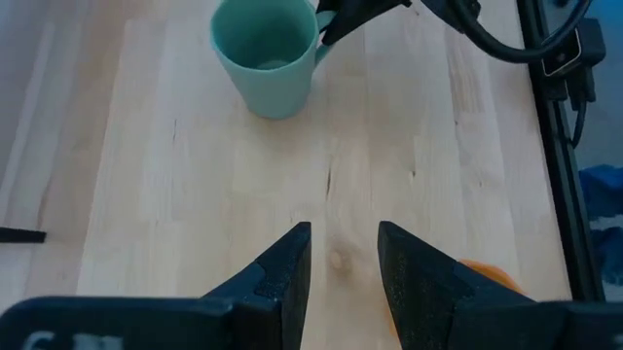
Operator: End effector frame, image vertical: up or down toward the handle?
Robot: up
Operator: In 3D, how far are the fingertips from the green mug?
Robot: 287 millimetres
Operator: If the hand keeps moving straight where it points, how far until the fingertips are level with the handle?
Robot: 219 millimetres
